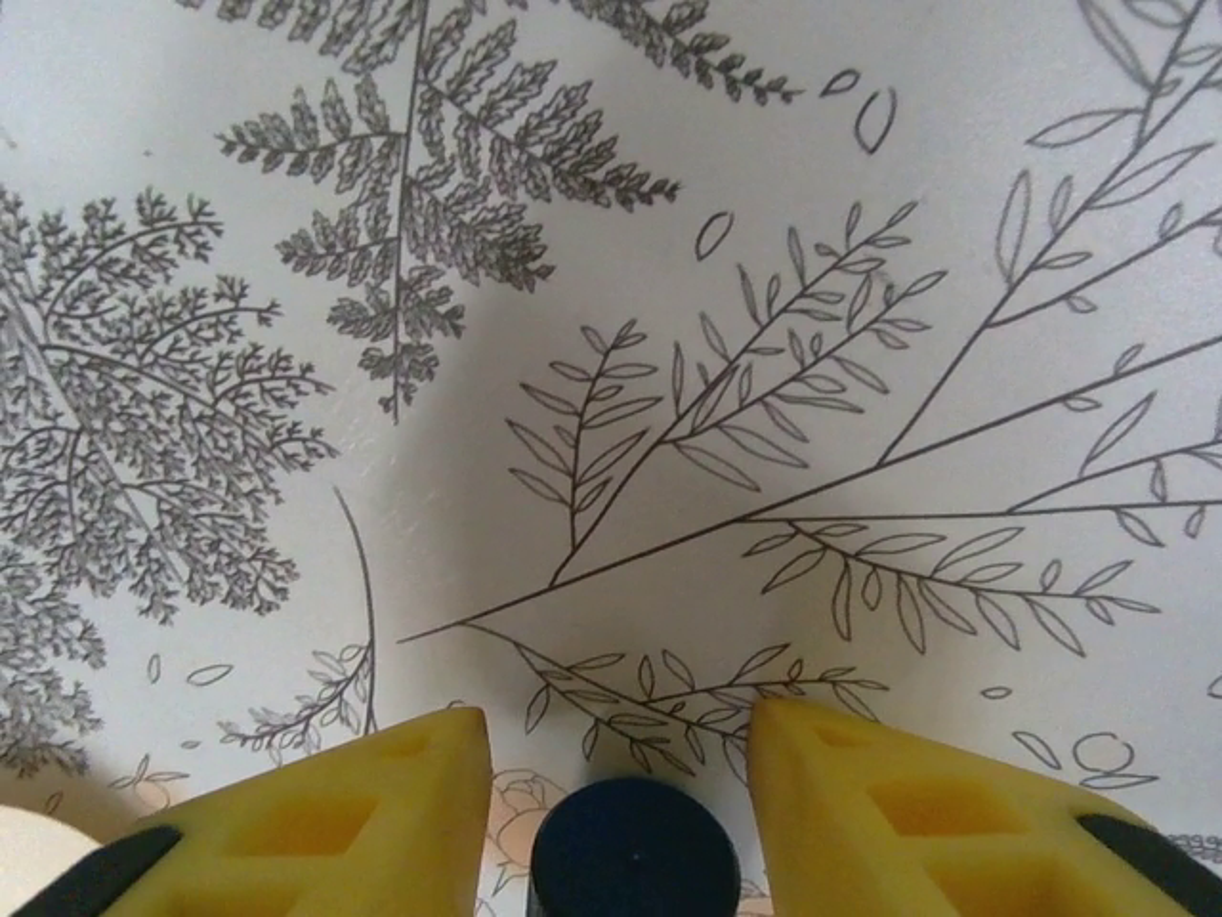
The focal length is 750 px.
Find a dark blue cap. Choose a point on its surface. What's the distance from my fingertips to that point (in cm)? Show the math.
Where the fingertips would meet: at (626, 742), depth ≈ 9.3 cm
Dark blue cap: at (634, 849), depth ≈ 8.7 cm
Ahead = object depth - fingertip depth = 8.7 - 9.3 = -0.6 cm
Right of the fingertips ≈ 0.1 cm
Down from the fingertips ≈ 1.0 cm
Distance = √(ahead² + right² + down²) = √((-0.6)² + 0.1² + 1.0²) = 1.2 cm
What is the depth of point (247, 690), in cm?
10.8
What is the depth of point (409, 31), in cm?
6.9
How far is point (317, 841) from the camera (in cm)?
7.2
